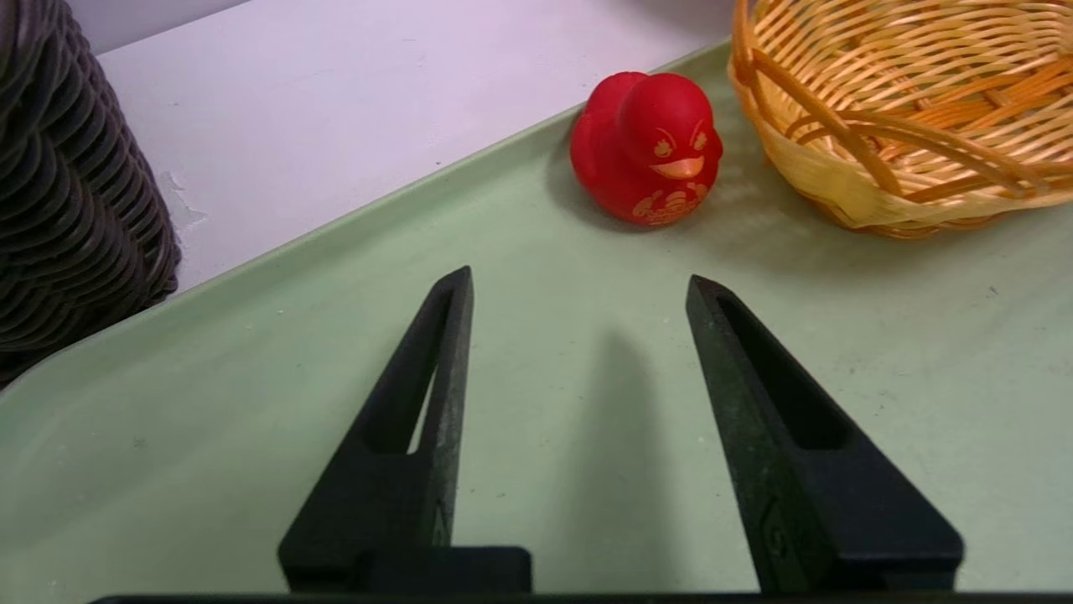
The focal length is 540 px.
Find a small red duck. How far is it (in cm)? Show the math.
Location: (645, 151)
Edge pixels: (570, 149), (722, 149)
Size in the image = 722 − 570 = 152 px
Actual size ≈ 4.3 cm
Depth = focal length × actual size / size in the image = 540 × 4.3 / 152 = 15.3 cm
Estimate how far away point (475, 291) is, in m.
0.163
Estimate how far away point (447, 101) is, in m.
0.209
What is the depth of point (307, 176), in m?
0.192
